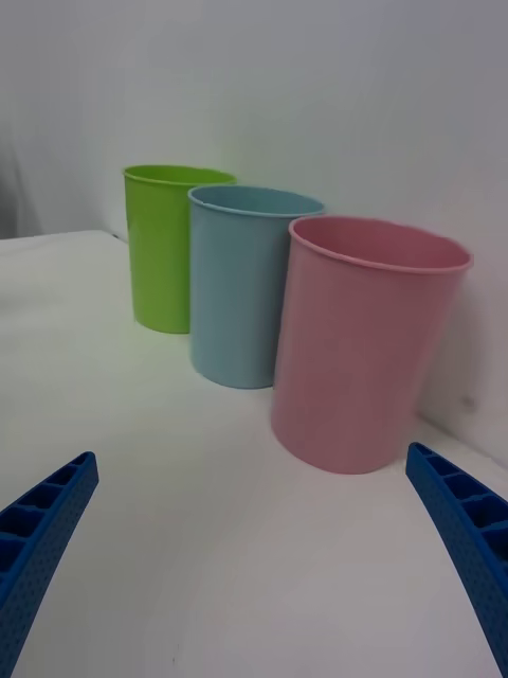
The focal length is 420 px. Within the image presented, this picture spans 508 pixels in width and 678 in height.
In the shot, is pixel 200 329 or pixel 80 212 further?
pixel 80 212

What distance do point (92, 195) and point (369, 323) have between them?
3.149ft

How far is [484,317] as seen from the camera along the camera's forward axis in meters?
0.430

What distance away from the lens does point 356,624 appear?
29.8cm

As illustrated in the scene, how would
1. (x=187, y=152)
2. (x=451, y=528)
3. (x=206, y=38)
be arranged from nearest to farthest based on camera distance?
(x=451, y=528)
(x=206, y=38)
(x=187, y=152)

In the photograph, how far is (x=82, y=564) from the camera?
318mm

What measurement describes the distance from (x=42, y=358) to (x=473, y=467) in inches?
21.31

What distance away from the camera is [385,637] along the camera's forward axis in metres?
0.293

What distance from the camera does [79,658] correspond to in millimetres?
265

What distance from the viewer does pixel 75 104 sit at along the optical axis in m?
1.002

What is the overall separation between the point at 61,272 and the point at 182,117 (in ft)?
1.209

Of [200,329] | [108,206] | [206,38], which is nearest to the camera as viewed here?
[200,329]

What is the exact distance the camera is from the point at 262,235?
16.84 inches

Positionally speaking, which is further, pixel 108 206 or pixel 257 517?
pixel 108 206

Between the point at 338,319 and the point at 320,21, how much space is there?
374mm

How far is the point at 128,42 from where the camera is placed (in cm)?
76.7

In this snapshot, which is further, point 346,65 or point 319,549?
point 346,65

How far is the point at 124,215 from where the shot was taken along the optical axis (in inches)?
38.12

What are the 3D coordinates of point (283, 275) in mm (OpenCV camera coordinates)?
(37, -73, 458)

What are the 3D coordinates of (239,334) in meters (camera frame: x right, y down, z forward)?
(-0.012, -0.009, 0.495)

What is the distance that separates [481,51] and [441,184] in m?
0.114

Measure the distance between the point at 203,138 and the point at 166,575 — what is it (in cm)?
63.3

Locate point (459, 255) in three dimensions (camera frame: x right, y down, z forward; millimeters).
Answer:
(190, -78, 374)
